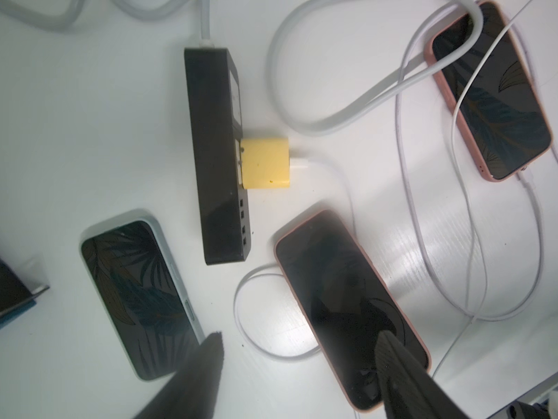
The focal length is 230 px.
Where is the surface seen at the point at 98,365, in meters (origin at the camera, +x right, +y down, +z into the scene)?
(-0.185, 0.150, 0.259)

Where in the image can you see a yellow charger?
[265, 163]

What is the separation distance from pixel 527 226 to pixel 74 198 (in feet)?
1.514

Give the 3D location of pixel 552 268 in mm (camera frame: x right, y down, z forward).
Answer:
(303, 61, 233)

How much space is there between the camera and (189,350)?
0.244 m

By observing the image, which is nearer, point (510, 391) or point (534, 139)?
point (534, 139)

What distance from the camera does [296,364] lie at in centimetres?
25.3

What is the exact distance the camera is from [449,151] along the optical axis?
0.222m

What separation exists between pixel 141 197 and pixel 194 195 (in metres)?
0.050

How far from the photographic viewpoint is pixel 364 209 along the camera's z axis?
231 millimetres

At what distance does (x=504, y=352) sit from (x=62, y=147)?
0.501 meters

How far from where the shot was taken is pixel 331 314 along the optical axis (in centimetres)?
20.9

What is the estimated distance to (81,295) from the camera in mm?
251

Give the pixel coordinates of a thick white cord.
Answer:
[362, 105]

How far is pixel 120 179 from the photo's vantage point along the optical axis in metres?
0.237

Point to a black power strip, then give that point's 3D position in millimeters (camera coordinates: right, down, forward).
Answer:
(214, 156), at (-48, -38, 182)

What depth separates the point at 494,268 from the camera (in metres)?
0.235

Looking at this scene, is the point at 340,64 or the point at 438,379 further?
the point at 438,379

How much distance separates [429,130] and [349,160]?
0.277ft

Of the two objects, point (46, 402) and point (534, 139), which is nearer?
point (534, 139)

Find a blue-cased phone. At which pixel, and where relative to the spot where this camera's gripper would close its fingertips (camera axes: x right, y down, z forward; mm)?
(137, 297), offset (-143, 29, 143)
